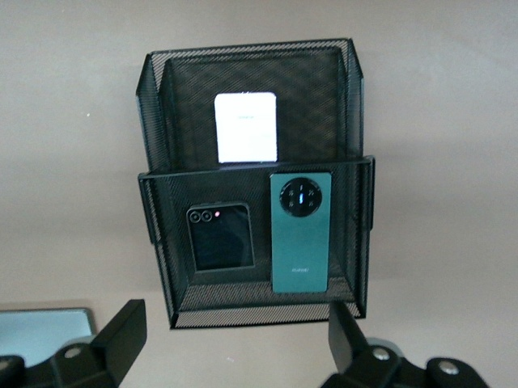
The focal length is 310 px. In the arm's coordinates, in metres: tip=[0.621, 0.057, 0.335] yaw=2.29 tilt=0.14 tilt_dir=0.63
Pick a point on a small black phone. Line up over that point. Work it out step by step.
Small black phone: pixel (220, 232)
Spot straight below the gripper: (252, 200)
Offset right in the picture ≈ -0.037 m
Offset up in the picture ≈ -0.036 m
Picture right, in the arm's axes = (cos(yaw), sin(yaw)) = (cos(2.29), sin(2.29)) = (-0.659, 0.752)
Picture up, in the arm's axes = (-sin(yaw), cos(yaw)) = (-0.752, -0.659)
Move = offset right * picture right + offset up * picture up = -0.037 * (-0.659, 0.752) + (-0.036) * (-0.752, -0.659) = (0.051, -0.004) m
Goal = tip + move = (0.621, 0.057) + (0.051, -0.004) = (0.672, 0.053) m
Length of the move = sqrt(0.051^2 + (-0.004)^2) = 0.051 m
Lined up to begin with (within 0.02 m)? 0.051 >= 0.02, so no
